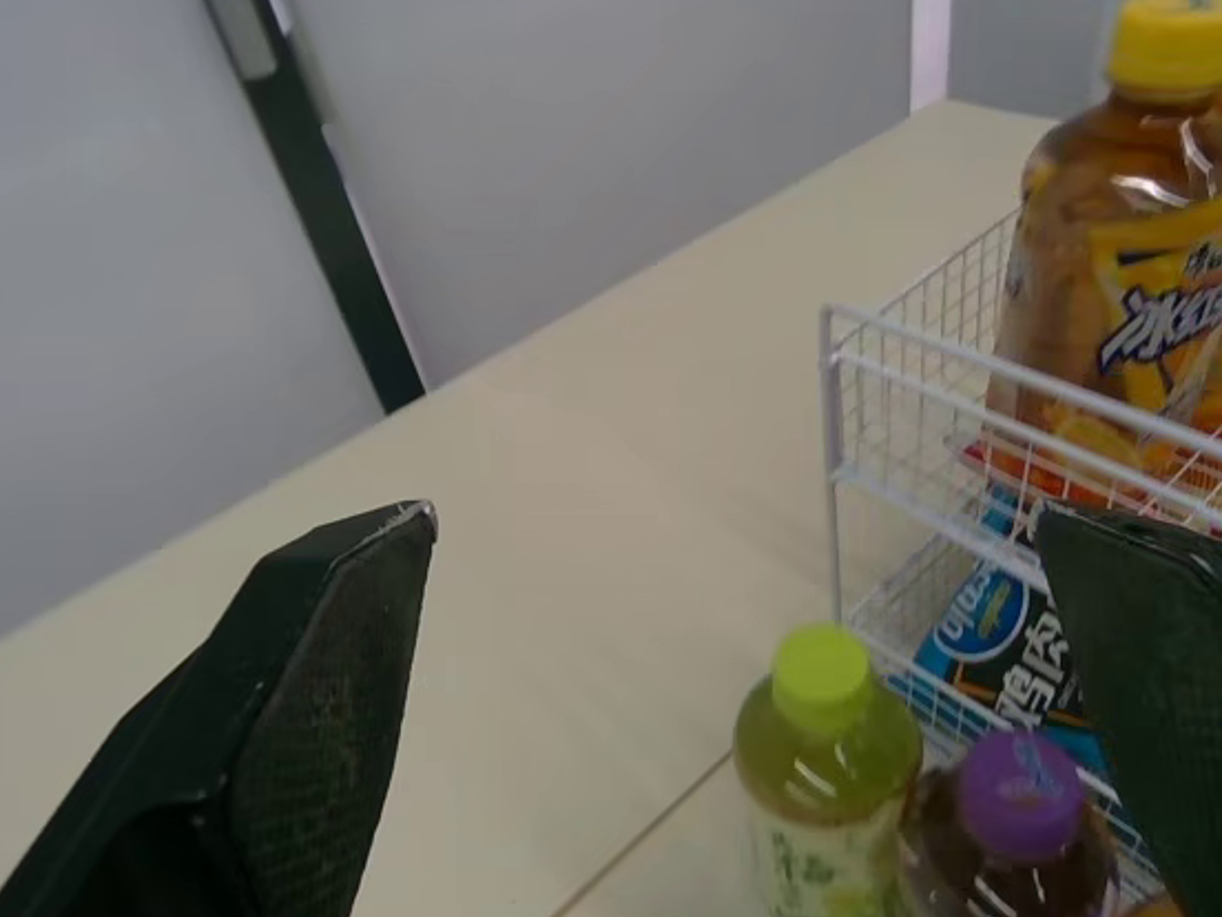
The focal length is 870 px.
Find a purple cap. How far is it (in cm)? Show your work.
Pixel: (1019, 787)
Endpoints: (1009, 857), (1030, 733)
Apparent size = √((1030 - 1009)² + (857 - 733)²) = 126 px
True size ≈ 3.2 cm
Depth = focal length · true size / apparent size = 870 · 3.2 / 126 = 22.1 cm
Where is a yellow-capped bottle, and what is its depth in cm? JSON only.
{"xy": [1141, 193], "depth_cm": 23.2}
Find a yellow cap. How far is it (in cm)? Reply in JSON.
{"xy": [1176, 34], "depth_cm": 21.6}
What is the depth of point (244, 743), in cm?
5.9
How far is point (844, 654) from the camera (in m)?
0.261
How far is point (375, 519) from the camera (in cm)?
8.9
